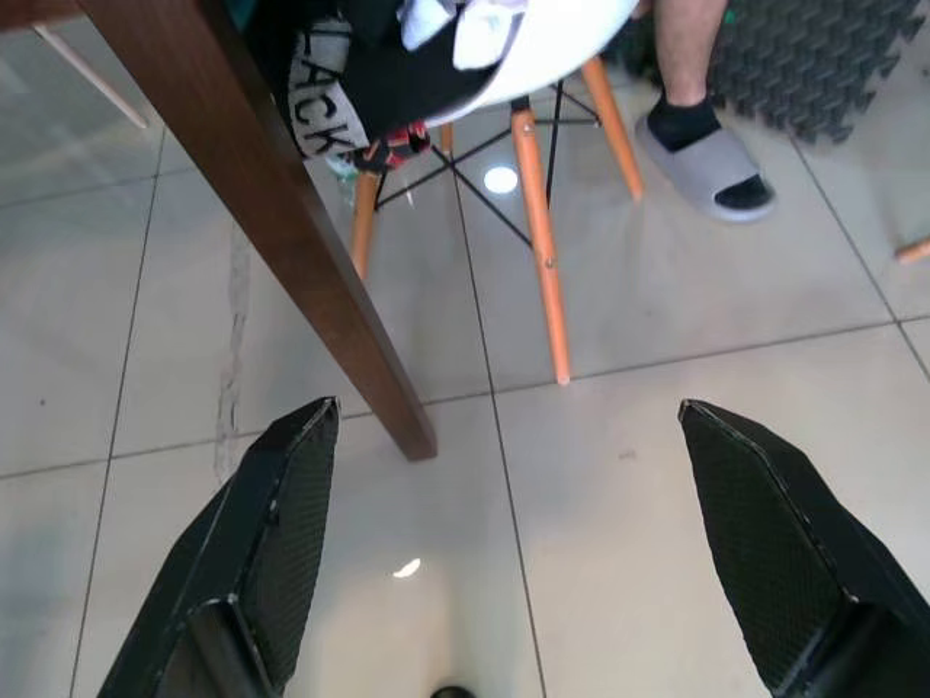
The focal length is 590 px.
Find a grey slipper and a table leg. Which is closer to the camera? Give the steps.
Grey slipper: pixel (715, 163), depth ≈ 94.2 cm
Table leg: pixel (182, 50), depth ≈ 24.5 cm
Comparison: 24.5 < 94.2
Closer: table leg
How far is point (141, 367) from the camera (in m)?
0.918
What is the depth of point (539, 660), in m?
0.670
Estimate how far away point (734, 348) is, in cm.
81.4
